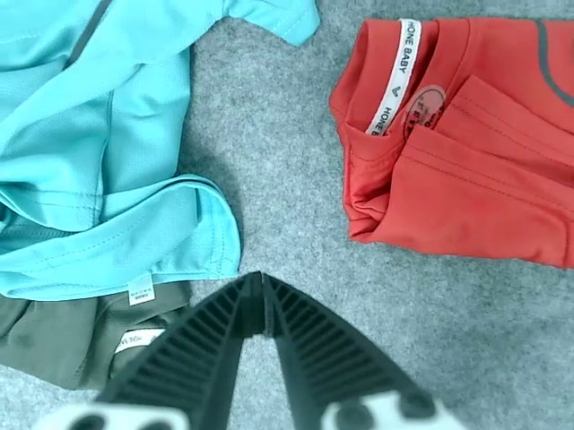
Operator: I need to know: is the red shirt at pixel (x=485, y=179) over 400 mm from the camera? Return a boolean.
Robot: False
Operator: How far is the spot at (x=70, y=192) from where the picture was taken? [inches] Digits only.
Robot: 7.6
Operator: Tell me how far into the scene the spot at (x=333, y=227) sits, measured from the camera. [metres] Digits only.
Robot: 0.252
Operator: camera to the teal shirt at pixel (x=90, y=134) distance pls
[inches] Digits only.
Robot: 8.6
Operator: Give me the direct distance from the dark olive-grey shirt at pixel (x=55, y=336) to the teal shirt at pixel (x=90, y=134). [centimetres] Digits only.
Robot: 11.7
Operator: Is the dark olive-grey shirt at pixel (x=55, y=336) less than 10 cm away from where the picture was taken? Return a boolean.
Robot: False
